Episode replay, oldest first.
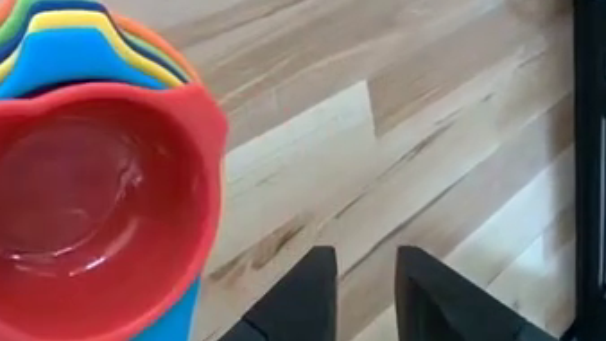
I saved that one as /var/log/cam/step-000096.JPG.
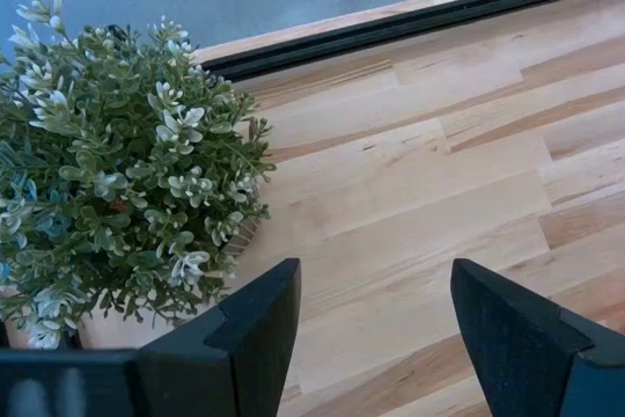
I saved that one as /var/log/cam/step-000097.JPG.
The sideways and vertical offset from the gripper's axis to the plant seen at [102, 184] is 112 mm left and 13 mm up.
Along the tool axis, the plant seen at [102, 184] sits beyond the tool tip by 53 mm.
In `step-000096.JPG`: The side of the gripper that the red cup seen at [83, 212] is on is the left.
